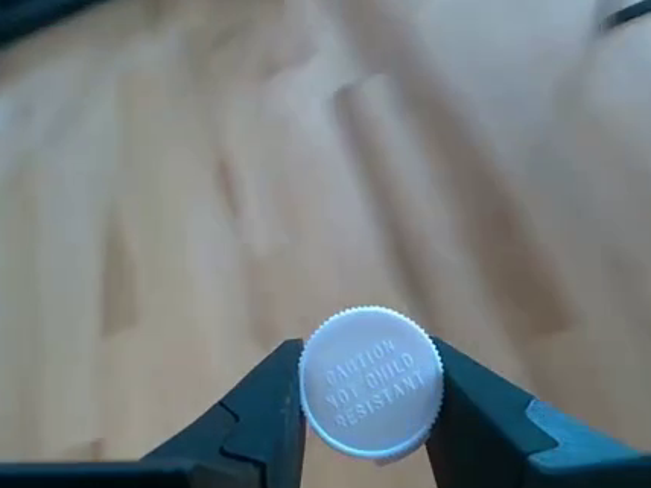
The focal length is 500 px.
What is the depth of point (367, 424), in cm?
8.5
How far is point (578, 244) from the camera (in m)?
0.301
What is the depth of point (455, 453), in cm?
8.1
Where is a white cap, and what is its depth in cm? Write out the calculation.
Location: (371, 370)
Opposite edges: (370, 307), (370, 458)
Size in the image = 458 - 307 = 151 px
Physical size ~ 2.6 cm
Distance from the camera = focal length * physical size / size in the image = 500 * 2.6 / 151 = 8.6 cm
